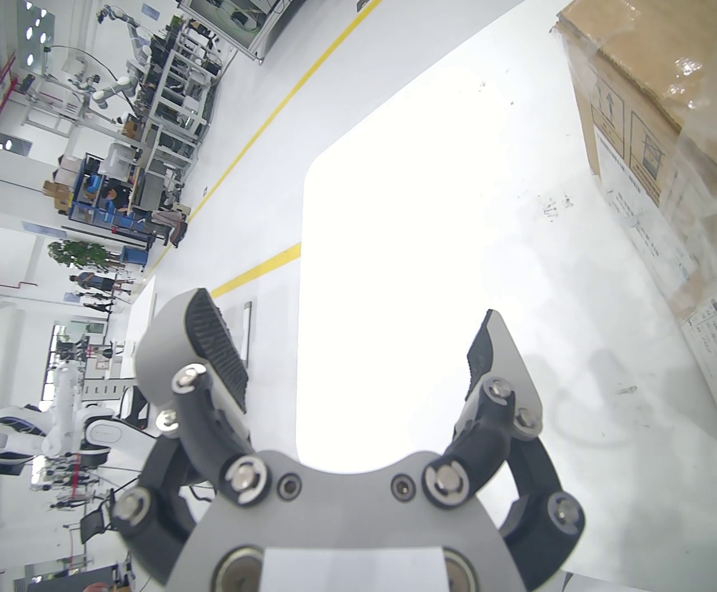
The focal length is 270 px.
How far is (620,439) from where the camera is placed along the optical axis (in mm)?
187

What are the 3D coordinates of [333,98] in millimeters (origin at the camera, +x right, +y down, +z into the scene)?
(-98, -1234, 1611)

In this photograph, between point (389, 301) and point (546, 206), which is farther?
point (389, 301)

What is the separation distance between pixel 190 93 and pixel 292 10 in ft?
6.945

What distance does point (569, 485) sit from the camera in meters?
0.204

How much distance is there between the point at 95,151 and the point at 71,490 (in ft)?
18.157

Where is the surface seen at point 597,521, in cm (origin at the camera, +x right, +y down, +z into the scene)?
(19.6, 17.6, 18.5)

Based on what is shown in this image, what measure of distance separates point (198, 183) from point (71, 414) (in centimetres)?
307.8

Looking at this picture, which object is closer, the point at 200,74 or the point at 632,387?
the point at 632,387

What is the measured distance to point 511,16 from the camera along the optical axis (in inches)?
11.63

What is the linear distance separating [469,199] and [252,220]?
2064 mm

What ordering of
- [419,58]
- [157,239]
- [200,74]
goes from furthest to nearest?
[157,239] → [200,74] → [419,58]

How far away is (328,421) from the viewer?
407mm

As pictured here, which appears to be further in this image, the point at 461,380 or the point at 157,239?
the point at 157,239

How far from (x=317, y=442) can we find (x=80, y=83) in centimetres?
526.9

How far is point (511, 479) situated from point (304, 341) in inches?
13.67

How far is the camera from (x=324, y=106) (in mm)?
1666

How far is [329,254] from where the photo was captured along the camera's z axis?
1.550ft

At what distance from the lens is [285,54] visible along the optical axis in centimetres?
223.5

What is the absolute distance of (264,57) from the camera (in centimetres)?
256.6

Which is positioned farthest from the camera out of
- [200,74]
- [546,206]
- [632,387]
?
[200,74]

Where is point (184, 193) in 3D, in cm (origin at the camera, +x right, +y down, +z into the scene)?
(-239.4, -152.0, 380.3)

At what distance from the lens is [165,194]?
401.0 cm
